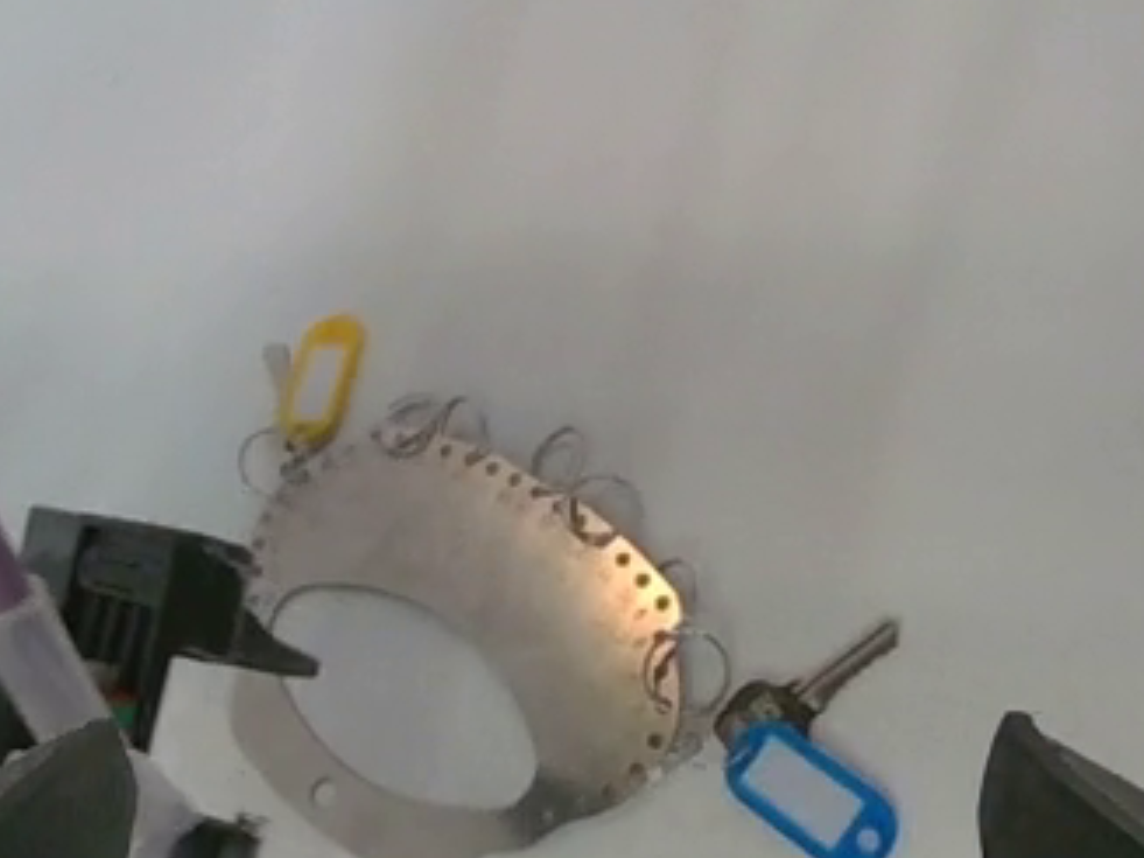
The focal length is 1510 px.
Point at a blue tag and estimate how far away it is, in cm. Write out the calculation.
Pixel: (806, 793)
Opposite edges: (739, 743), (887, 855)
Size in pixels = sqrt((887 - 739)**2 + (855 - 743)**2) = 186 px
Actual size ~ 4.6 cm
Distance from the camera = focal length * actual size / size in pixels = 1510 * 4.6 / 186 = 37.3 cm
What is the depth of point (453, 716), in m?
0.430
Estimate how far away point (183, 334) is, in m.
0.549
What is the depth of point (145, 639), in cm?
27.0
